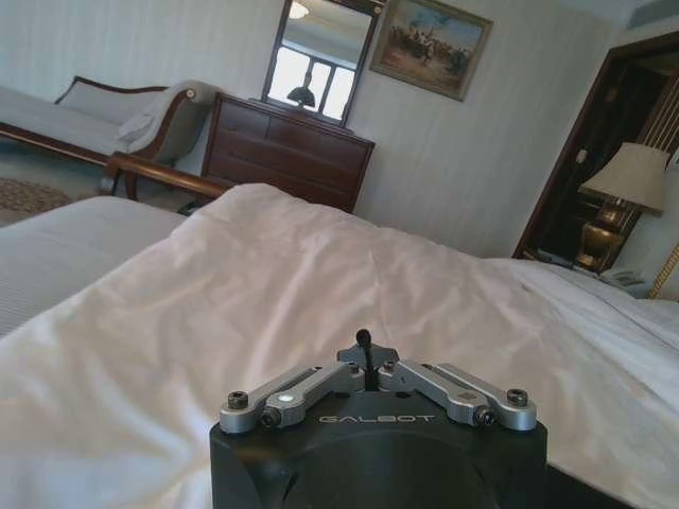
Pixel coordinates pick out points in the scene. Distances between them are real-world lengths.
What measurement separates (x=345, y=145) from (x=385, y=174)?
0.674 metres

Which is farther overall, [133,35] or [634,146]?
[133,35]

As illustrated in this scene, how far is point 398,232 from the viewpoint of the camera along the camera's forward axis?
1.647m

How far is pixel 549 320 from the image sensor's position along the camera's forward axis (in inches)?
43.36

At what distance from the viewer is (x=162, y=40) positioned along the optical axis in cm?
321.1

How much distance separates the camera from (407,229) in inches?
146.86

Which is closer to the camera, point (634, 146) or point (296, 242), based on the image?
point (296, 242)

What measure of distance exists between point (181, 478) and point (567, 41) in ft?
13.041

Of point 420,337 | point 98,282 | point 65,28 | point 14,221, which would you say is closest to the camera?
point 98,282

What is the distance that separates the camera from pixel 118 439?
37.6cm

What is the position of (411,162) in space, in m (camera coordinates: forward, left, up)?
(3.552, -0.591, 0.828)

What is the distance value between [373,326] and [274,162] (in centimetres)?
248.4

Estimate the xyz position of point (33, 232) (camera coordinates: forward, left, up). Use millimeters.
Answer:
(1082, 804, 71)

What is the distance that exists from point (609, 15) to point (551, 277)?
9.668 ft

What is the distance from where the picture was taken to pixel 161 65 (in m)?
3.265

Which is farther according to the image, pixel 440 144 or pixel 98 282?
pixel 440 144

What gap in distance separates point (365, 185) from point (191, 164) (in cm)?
146.6

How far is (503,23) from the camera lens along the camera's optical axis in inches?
126.87

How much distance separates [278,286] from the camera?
806mm

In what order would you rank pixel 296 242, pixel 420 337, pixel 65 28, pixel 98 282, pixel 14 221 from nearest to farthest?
1. pixel 98 282
2. pixel 420 337
3. pixel 296 242
4. pixel 14 221
5. pixel 65 28

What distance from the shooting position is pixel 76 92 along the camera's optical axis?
321.0 cm

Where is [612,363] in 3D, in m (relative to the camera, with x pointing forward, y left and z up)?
(1.033, -0.675, -0.257)

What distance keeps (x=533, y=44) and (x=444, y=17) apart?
74.6 cm
